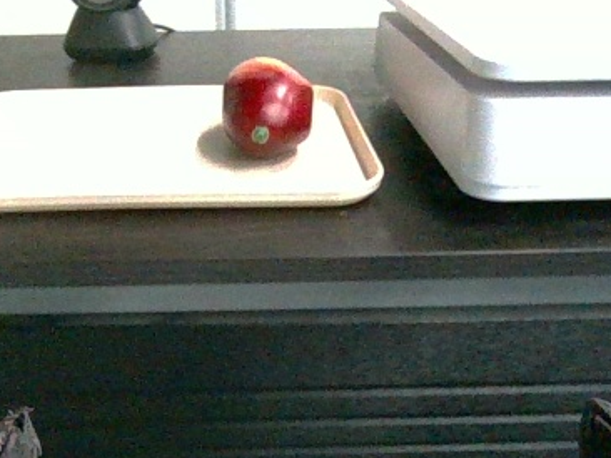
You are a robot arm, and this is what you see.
1. Forward gap along the gripper's pointing direction between gripper tips and the dark red mango? Reply in plain English.
To be level with the dark red mango, the gripper must still advance 342 millimetres.
